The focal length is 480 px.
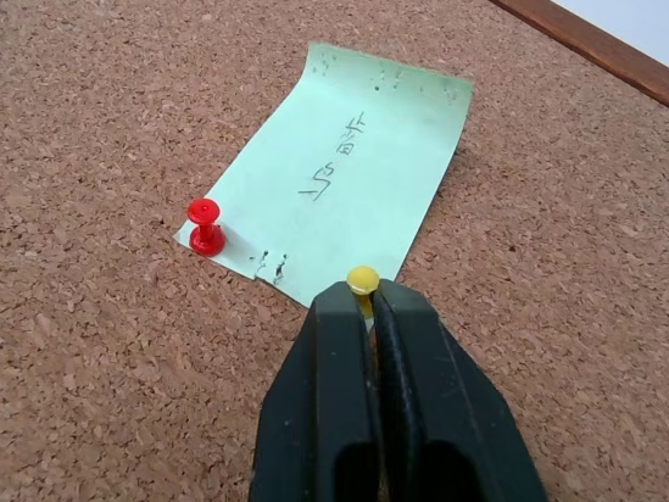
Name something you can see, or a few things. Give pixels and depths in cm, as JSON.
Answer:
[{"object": "red pushpin", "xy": [206, 223], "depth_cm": 10.1}, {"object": "green note", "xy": [351, 179], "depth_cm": 12.9}, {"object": "yellow pushpin", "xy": [362, 283], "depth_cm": 9.6}]

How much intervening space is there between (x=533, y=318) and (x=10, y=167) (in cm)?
13.3

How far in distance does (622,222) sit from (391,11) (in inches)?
4.21

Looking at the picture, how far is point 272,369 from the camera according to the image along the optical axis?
99mm

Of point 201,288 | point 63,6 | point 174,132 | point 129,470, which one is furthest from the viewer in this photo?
point 63,6

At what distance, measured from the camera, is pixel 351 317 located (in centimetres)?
8.3

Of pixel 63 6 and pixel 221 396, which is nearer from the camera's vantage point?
pixel 221 396

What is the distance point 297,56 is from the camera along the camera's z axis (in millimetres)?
154

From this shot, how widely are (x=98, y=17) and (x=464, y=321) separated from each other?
0.146 metres

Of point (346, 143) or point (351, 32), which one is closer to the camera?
point (346, 143)

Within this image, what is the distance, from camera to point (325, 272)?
0.369 feet

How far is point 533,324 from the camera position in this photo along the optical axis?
0.114 meters

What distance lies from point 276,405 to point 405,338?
0.075ft

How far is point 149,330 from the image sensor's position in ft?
0.325

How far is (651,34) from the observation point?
208mm

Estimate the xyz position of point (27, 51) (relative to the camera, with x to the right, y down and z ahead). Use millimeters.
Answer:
(-92, -60, 138)

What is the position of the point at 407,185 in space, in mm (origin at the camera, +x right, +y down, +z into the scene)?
(20, -17, 130)

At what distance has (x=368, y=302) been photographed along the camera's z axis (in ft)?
0.321
